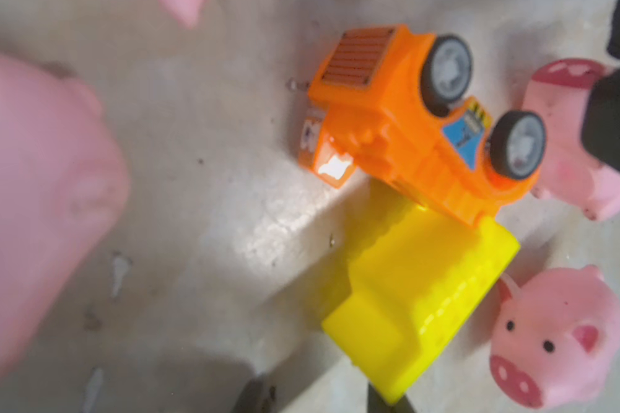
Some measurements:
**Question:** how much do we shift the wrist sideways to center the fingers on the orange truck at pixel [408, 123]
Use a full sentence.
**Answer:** Laterally, the orange truck at pixel [408, 123] lies away from the gripper tips by 0.6 in right.

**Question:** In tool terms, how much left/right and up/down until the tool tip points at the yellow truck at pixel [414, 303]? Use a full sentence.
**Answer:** The horizontal and vertical correction to target the yellow truck at pixel [414, 303] is 0.8 in right and 1.2 in up.

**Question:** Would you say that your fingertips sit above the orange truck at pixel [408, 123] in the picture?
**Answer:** No.

